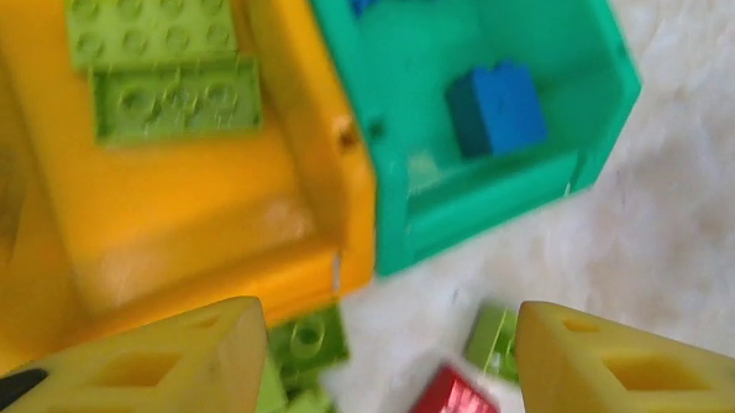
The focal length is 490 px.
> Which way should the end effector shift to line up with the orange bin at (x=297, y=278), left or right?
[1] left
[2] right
1
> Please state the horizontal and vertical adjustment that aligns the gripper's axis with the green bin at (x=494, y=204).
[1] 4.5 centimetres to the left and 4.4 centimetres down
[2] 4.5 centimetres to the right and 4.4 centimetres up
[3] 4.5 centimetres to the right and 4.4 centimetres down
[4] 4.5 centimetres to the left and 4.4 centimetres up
3
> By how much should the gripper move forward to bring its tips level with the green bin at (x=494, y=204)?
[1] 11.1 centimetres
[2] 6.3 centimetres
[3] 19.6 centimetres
1
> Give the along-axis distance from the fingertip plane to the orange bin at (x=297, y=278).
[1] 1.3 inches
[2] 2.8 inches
2
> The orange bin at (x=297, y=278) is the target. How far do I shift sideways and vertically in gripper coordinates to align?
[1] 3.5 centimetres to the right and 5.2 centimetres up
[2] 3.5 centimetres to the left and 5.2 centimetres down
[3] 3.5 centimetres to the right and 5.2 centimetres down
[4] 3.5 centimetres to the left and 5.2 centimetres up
2
